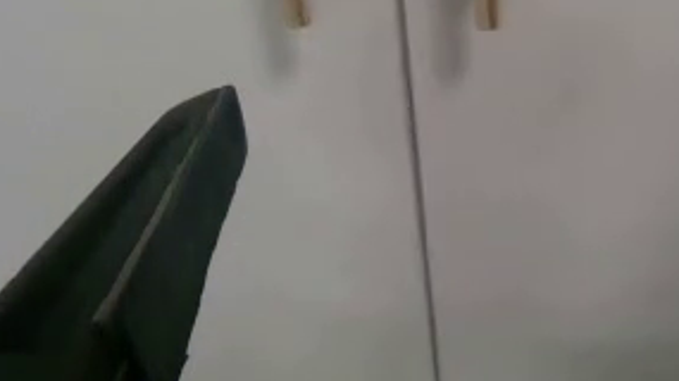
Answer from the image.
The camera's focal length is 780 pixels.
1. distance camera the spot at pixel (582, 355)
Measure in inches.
about 20.0 in
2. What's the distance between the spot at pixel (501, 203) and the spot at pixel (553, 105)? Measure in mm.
about 73 mm
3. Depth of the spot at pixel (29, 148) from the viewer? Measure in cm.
about 42.2 cm
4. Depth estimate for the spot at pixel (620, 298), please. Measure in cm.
about 45.8 cm
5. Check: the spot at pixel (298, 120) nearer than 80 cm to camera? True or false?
true
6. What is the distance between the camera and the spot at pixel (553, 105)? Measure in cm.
about 35.6 cm
